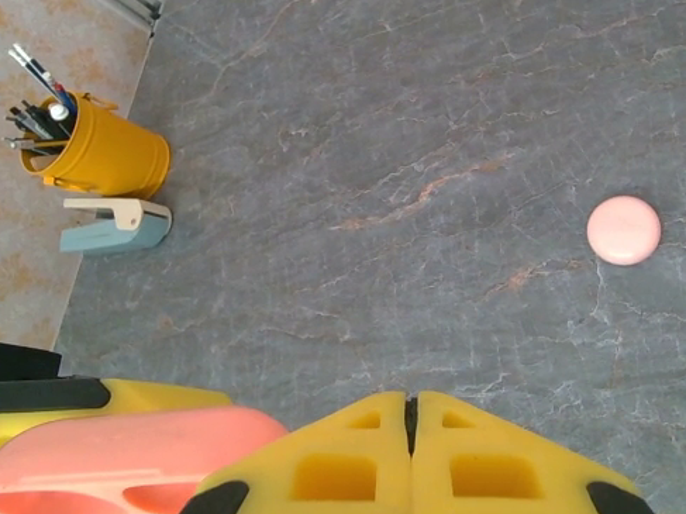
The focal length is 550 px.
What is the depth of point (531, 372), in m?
0.402
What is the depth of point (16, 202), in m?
0.668
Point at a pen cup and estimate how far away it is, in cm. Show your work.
Pixel: (110, 157)
Endpoints: (75, 191), (125, 119)
Apparent size = √((125 - 75)² + (191 - 119)²) = 88 px
Physical size ≈ 9.3 cm
Distance from the camera = focal length · physical size / apparent size = 550 · 9.3 / 88 = 58.1 cm
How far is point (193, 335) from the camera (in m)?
0.553
